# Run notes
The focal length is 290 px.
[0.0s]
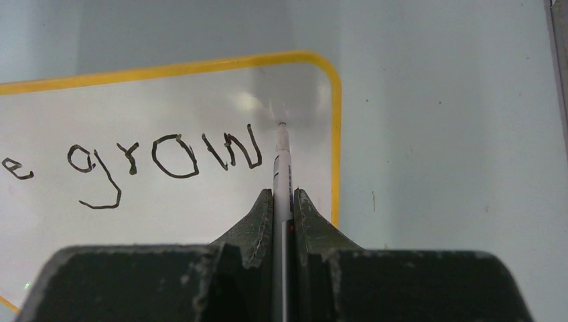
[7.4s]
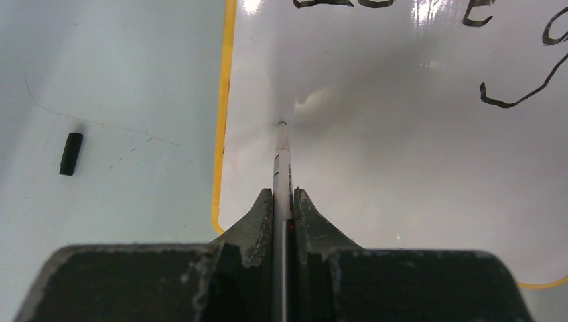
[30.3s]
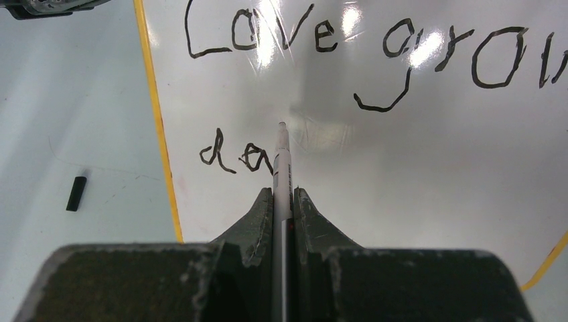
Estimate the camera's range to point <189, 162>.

244 millimetres

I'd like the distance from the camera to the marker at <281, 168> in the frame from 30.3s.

149 millimetres

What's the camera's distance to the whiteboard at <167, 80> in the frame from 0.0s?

167 millimetres

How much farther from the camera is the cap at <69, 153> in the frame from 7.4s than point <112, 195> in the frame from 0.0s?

58 millimetres

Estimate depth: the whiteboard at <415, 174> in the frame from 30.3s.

228 millimetres

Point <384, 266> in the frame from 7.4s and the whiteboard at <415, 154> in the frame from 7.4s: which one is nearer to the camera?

point <384, 266> in the frame from 7.4s

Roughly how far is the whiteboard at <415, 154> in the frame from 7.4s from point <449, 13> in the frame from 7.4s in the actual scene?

88 millimetres

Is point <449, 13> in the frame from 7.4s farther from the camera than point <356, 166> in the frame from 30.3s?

nope

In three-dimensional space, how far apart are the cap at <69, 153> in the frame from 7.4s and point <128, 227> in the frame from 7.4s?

92 millimetres

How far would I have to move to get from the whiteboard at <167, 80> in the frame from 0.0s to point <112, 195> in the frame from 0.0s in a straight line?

109 millimetres

